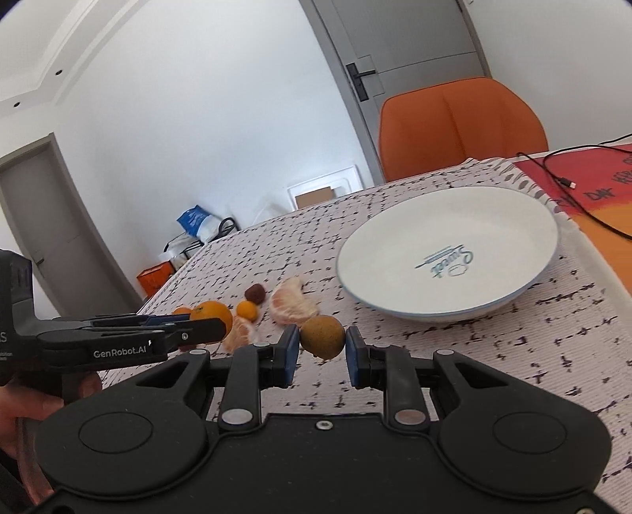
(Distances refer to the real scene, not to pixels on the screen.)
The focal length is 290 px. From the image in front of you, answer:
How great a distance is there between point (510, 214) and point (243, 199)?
1.911 metres

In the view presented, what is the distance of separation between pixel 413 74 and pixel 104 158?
98.46 inches

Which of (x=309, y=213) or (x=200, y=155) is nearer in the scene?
(x=309, y=213)

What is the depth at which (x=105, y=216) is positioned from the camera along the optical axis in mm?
2232

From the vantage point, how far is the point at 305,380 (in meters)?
0.212

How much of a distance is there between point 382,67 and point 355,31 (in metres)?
0.268

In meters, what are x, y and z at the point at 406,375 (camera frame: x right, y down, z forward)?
(0.023, 0.032, 0.076)

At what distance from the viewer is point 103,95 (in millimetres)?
1621

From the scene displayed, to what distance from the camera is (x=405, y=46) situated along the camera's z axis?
4.156ft

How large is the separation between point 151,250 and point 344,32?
2.322m

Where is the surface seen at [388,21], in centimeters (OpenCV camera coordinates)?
(35.4, -132.1, 119.9)

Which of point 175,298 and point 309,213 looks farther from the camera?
point 309,213

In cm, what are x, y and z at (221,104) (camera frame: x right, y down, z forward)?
(-66.5, -100.2, 162.7)

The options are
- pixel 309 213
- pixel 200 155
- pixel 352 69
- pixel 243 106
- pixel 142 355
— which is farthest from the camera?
pixel 200 155

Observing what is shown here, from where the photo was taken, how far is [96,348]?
11.9 centimetres

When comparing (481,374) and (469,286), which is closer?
(481,374)

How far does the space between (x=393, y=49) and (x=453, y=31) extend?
386 mm

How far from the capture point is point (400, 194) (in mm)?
444

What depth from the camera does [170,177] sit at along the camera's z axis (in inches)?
77.22

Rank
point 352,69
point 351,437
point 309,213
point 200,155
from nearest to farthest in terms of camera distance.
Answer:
point 351,437
point 309,213
point 352,69
point 200,155

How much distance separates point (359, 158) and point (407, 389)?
1744 mm

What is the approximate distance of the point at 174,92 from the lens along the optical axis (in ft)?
5.250

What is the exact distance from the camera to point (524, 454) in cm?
3.7
